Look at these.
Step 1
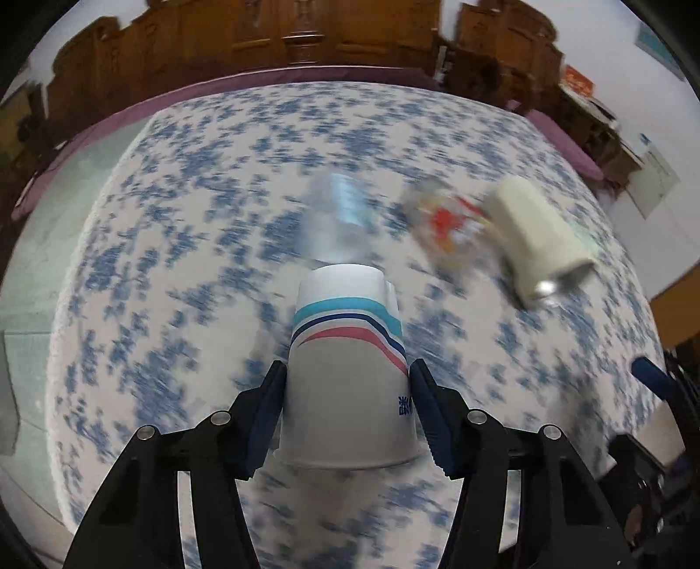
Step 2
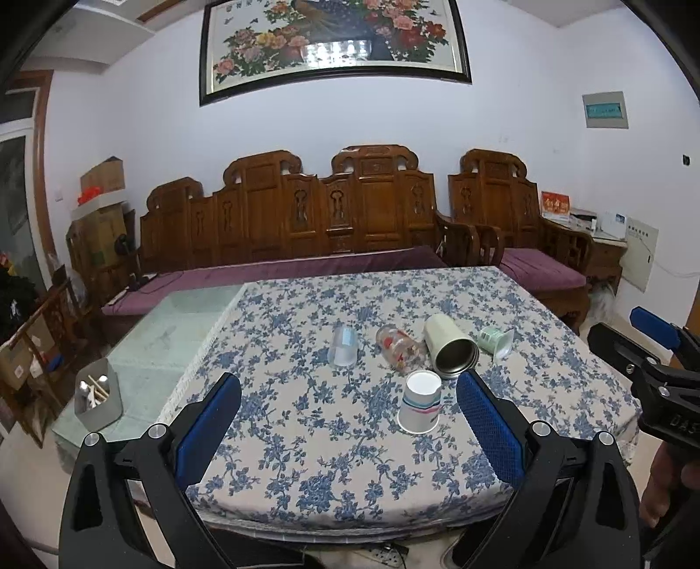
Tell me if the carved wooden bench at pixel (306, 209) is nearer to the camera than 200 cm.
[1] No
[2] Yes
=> [2]
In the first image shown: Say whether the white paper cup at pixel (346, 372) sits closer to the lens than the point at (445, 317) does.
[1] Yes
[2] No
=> [1]
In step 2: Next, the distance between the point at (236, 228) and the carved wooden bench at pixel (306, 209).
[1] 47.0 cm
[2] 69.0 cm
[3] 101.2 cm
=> [1]
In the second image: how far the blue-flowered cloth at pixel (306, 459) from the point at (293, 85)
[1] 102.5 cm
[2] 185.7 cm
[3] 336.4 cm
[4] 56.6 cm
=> [2]
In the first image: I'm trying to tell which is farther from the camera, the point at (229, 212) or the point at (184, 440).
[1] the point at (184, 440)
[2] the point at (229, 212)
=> [2]
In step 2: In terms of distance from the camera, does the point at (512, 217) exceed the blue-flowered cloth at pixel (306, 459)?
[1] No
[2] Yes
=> [2]
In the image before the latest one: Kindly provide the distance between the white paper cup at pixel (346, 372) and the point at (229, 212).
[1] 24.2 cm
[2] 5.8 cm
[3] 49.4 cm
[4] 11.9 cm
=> [1]
